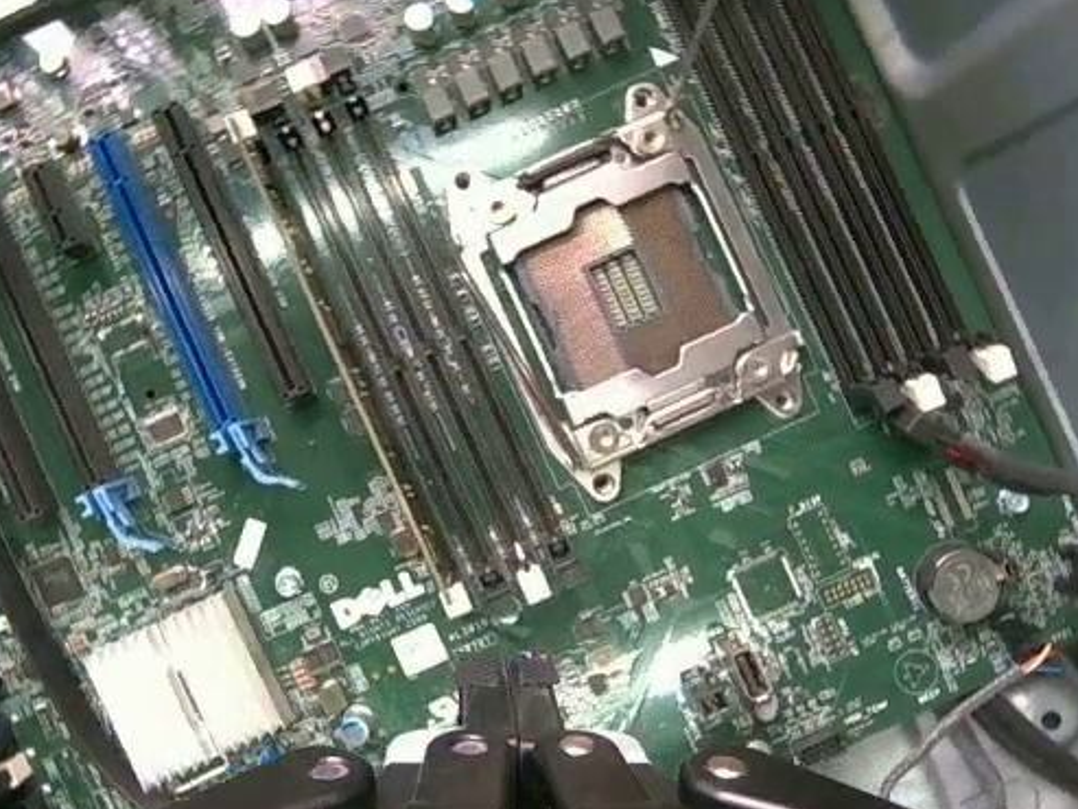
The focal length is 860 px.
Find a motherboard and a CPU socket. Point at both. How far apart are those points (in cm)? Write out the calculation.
Motherboard: at (355, 315), depth ≈ 24.3 cm
CPU socket: at (628, 300), depth ≈ 24.0 cm
Offset in the image plane ≈ 7.7 cm
Depth offset = 24.3 - 24.0 = 0.3 cm
Distance = √(offset in the image plane² + depth offset²) = √(7.7² + 0.3²) = 7.7 cm
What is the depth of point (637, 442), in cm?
23.7
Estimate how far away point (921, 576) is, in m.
0.237
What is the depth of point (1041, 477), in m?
0.192
